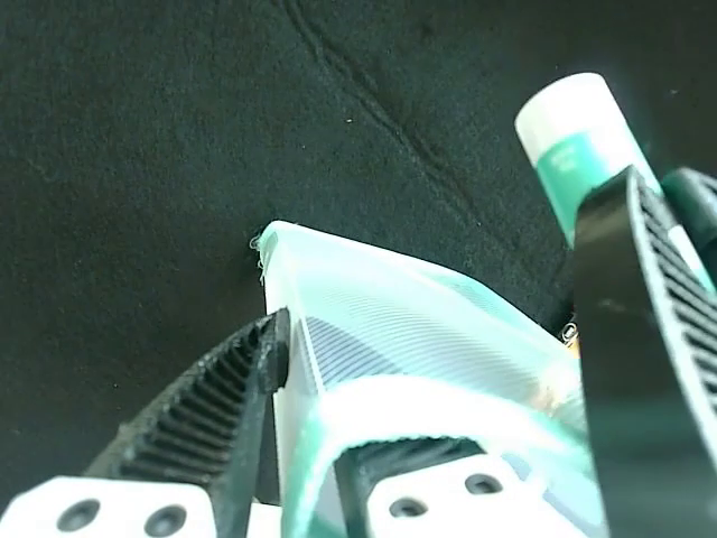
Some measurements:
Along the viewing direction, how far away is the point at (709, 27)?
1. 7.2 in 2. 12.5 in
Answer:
2.
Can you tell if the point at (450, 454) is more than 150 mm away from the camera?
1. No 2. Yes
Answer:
1.
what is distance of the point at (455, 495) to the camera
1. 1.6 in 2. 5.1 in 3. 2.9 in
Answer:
3.
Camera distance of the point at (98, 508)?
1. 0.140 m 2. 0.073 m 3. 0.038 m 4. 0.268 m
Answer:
2.
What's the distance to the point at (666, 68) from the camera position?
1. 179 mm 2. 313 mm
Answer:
2.
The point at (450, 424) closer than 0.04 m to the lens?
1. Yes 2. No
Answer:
2.
